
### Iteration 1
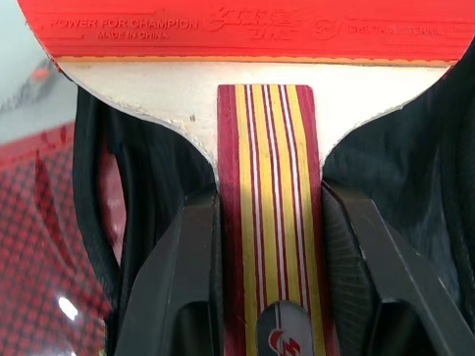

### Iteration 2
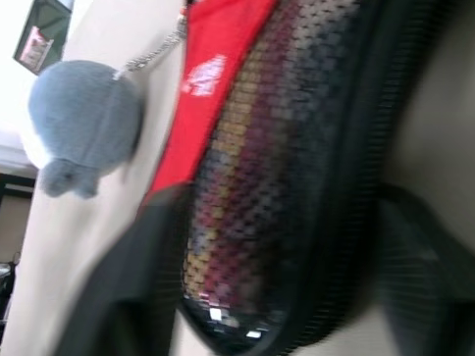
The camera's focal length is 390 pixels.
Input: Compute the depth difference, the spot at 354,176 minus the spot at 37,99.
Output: -129 millimeters
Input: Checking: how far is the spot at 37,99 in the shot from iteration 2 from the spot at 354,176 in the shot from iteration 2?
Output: 197 millimeters
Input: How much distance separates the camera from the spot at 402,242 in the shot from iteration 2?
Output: 78 millimeters
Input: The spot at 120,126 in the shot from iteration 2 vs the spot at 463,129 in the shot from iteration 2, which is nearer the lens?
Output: the spot at 463,129 in the shot from iteration 2
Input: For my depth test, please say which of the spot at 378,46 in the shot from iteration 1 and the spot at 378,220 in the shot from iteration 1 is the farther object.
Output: the spot at 378,46 in the shot from iteration 1
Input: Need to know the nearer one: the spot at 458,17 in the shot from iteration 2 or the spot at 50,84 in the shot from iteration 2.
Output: the spot at 458,17 in the shot from iteration 2
